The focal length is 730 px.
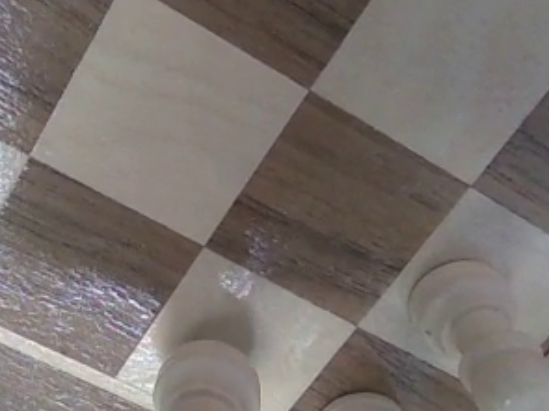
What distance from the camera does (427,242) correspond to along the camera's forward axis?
12.1cm

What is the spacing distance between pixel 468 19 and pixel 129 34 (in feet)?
0.156

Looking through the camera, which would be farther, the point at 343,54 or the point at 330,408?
the point at 330,408

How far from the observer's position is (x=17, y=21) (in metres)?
0.098

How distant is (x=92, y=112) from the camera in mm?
104

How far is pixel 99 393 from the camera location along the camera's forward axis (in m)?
0.125

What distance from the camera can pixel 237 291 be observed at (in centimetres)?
12.0

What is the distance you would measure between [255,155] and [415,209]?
0.027m

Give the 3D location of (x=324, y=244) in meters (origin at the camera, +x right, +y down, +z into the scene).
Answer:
(0.008, 0.006, 0.119)

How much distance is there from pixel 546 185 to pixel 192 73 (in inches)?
2.29

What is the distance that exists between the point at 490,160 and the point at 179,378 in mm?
58

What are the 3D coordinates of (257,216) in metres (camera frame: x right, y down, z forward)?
(-0.003, 0.002, 0.115)

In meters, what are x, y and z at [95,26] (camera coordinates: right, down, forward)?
(-0.025, -0.025, 0.100)

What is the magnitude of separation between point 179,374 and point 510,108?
0.064 meters

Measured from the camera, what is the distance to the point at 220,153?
11.0 cm

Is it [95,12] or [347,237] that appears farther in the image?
[347,237]

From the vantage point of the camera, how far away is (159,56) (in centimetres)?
10.2

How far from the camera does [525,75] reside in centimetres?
11.1

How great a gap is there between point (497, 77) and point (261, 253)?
0.145 ft

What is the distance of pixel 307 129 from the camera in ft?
0.361

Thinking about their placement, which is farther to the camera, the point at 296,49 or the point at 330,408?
the point at 330,408
